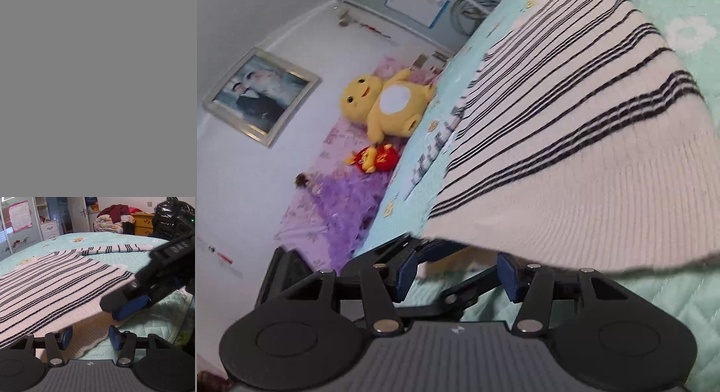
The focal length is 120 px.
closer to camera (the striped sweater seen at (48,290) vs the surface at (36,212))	the striped sweater seen at (48,290)
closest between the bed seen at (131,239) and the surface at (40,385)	the surface at (40,385)
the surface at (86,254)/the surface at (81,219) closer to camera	the surface at (86,254)
